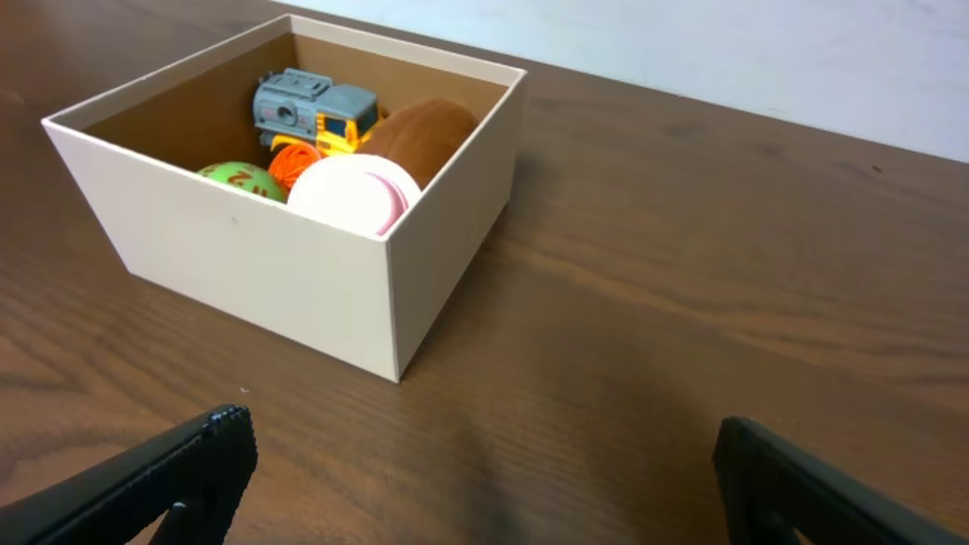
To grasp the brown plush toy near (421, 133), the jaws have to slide left.
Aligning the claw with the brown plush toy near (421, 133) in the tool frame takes 34 mm to the left and 26 mm up.
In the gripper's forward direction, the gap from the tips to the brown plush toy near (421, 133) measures 212 mm.
